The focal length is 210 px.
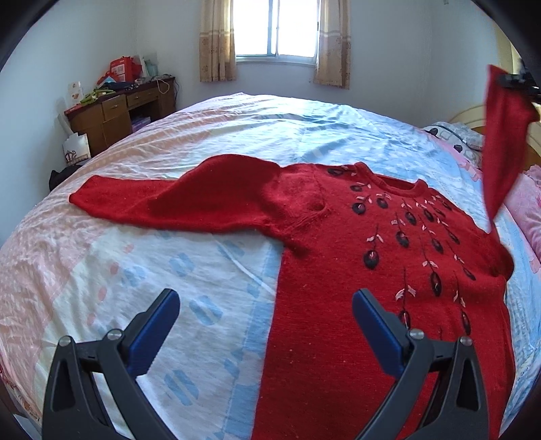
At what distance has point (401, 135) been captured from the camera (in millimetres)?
680

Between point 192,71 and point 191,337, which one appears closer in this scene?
point 191,337

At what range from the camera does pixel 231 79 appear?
166.8 cm

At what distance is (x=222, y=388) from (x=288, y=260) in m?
0.13

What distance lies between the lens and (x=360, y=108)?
1.64 meters

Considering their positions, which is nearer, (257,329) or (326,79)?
(257,329)

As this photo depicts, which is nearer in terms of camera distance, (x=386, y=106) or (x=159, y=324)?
(x=159, y=324)

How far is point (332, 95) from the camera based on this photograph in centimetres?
164.4

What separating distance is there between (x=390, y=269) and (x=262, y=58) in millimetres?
2238

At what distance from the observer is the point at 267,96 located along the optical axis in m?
1.07

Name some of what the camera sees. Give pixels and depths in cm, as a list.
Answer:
- bed (203, 305): 16.5 cm

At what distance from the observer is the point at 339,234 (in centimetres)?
22.3

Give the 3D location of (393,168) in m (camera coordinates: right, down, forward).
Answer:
(0.292, -0.140, 0.385)

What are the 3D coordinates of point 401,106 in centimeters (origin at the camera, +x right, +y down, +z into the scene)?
(140.6, -128.0, 148.2)

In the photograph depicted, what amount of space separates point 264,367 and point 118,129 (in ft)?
6.17

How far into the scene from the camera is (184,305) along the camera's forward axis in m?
0.16

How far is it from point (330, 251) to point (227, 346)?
0.438ft

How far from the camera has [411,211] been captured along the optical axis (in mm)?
268
